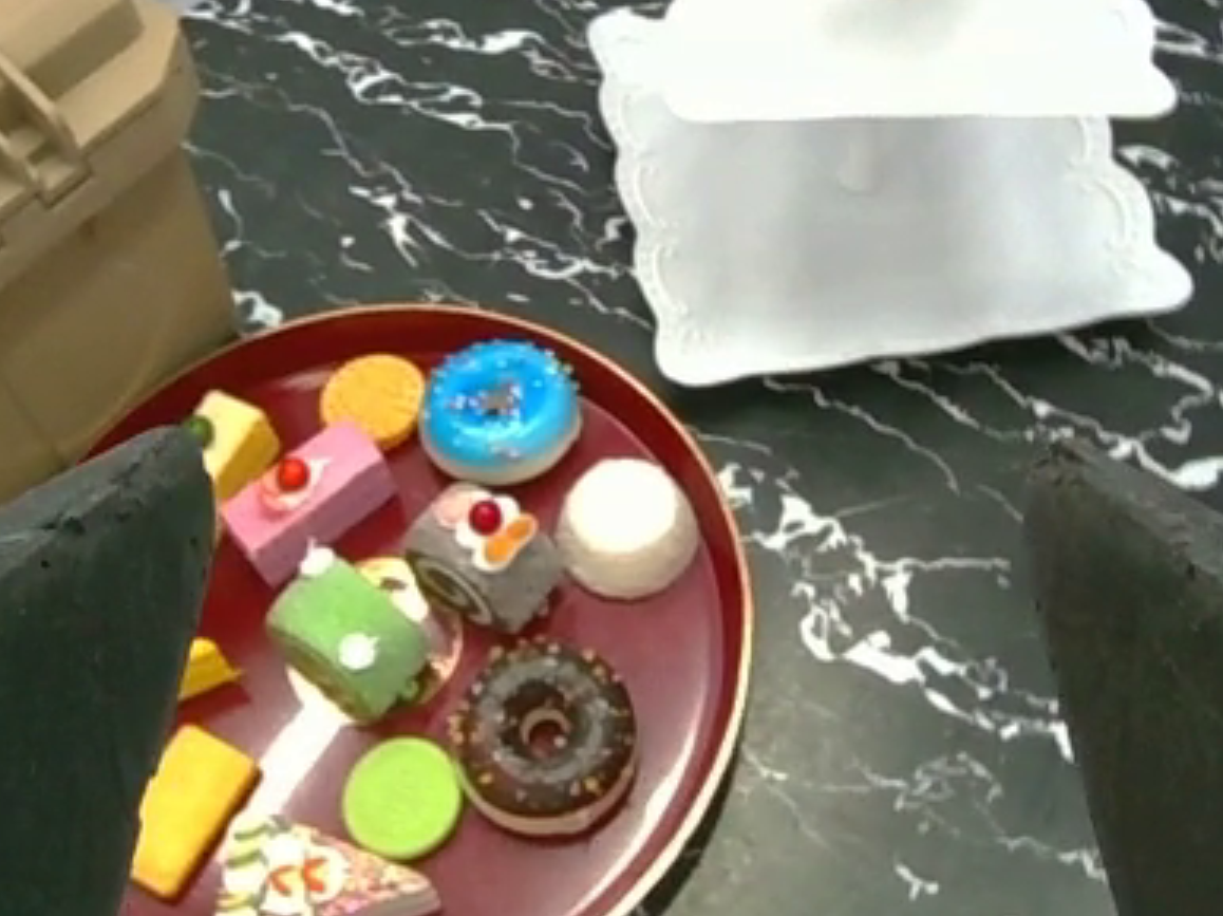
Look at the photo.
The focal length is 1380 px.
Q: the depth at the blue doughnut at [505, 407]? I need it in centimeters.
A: 58.6cm
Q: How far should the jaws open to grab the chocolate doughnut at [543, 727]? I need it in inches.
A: 2.7in
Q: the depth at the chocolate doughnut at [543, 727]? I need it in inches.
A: 20.3in
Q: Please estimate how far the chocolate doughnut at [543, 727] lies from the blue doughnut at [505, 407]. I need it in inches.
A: 5.4in
